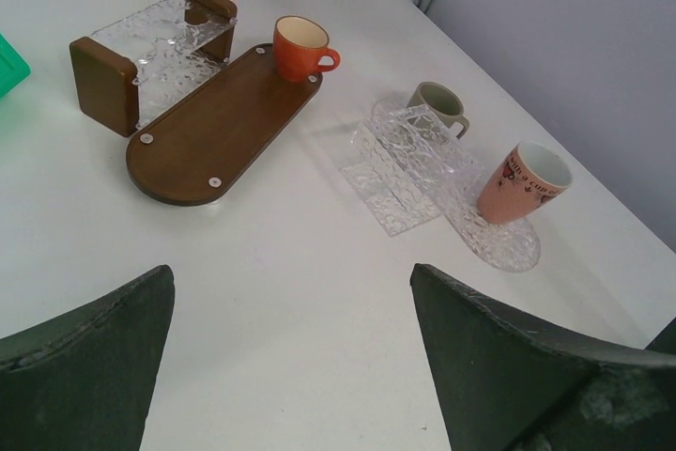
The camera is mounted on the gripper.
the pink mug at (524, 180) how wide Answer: About 61 mm
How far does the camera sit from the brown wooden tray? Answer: About 408 mm
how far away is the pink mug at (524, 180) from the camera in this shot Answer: About 419 mm
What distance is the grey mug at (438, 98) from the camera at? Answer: About 531 mm
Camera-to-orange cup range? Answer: About 443 mm
